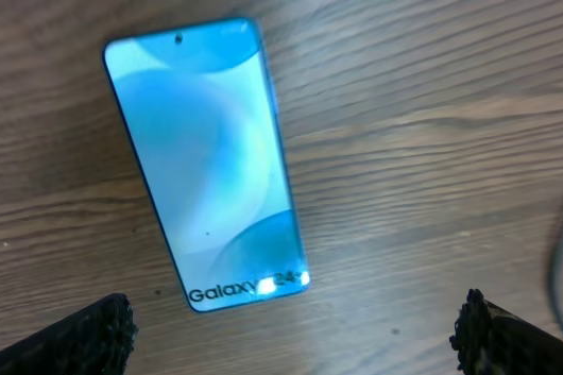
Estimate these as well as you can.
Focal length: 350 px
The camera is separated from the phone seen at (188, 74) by 164mm.
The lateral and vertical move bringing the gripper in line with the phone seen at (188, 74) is 53mm to the left and 50mm up.
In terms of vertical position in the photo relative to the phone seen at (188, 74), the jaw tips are further down.
